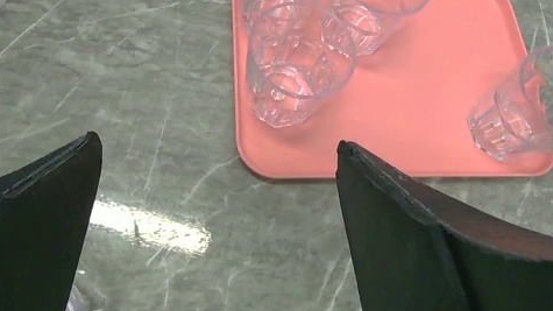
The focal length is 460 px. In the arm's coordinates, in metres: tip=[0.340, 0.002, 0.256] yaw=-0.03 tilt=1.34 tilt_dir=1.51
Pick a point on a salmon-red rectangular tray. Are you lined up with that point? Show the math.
Salmon-red rectangular tray: pixel (406, 100)
Spot straight below the gripper: (186, 249)
Gap right in the image: about 0.203 m
Gap up in the image: about 0.142 m
Image right, in the arm's axes = (cos(yaw), sin(yaw)) = (cos(-0.03), sin(-0.03)) = (1.000, -0.030)
Image up, in the arm's axes = (-sin(yaw), cos(yaw)) = (0.030, 1.000)
Move = gap right * image right + gap up * image up = 0.203 * (1.000, -0.030) + 0.142 * (0.030, 1.000) = (0.207, 0.136) m
Target = tip + move = (0.340, 0.002) + (0.207, 0.136) = (0.547, 0.138) m
Length of the move = sqrt(0.207^2 + 0.136^2) = 0.248 m
Lined up (within 0.02 m)? 0.248 >= 0.02, so no
